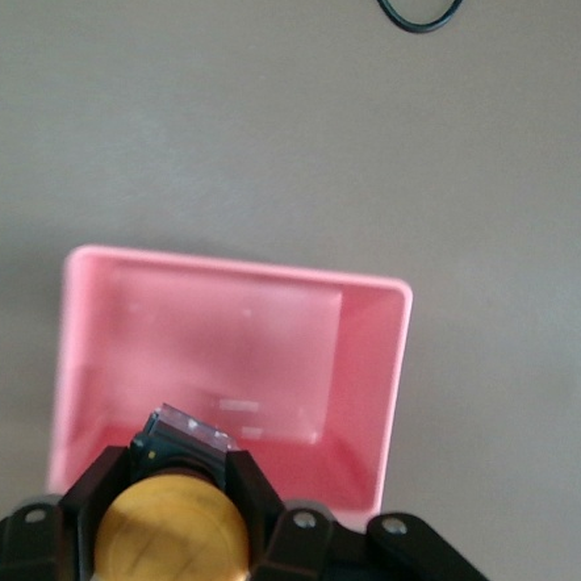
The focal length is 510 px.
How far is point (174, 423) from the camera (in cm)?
18.3
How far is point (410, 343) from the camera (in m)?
0.29
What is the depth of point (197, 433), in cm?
18.1
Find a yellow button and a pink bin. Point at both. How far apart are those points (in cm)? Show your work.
Yellow button: pixel (172, 546), depth ≈ 12.4 cm
Pink bin: pixel (280, 355), depth ≈ 28.4 cm
Offset in the image plane ≈ 5.4 cm
Depth offset = 28.4 − 12.4 = 16.0 cm
Straight-line distance = √(offset in the image plane² + depth offset²) = √(5.4² + 16.0²) = 16.9 cm
